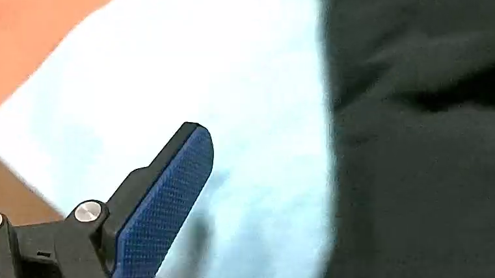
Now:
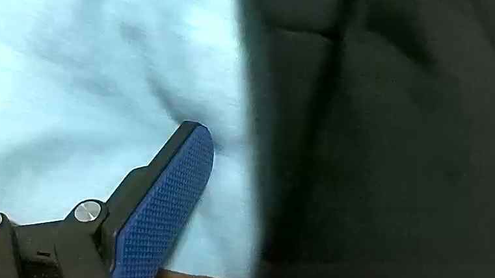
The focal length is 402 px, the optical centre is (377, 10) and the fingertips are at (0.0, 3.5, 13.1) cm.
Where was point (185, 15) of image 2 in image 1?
[285, 142]
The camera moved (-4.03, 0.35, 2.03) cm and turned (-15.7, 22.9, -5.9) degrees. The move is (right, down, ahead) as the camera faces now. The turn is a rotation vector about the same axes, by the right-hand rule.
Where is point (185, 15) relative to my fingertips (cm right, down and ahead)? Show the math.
Match in image 1: (285, 142)
Lens distortion: too large to triangulate
Depth by eye: about 11.6 cm
Right of the camera: about -6.0 cm
Down from the camera: about 0.2 cm
From the fingertips = (right, down, depth) - fingertips = (-6.0, 0.2, 11.6) - (0.0, 3.5, 13.1) = (-6.0, -3.3, -1.5) cm
If I closed now, would that point be between the fingertips? no
